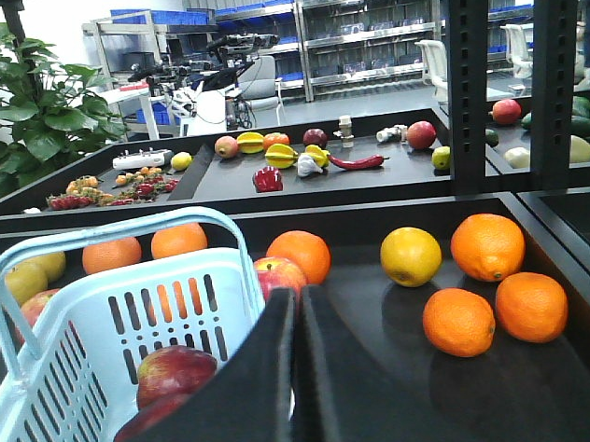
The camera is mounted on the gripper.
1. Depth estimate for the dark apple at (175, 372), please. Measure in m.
0.454 m.
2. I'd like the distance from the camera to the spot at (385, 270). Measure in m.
0.723 m.
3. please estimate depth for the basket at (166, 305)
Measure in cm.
51.6 cm.
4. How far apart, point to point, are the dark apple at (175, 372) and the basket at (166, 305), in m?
0.086 m.
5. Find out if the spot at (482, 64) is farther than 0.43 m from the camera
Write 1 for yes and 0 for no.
1
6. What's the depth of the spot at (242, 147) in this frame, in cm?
153.6 cm.
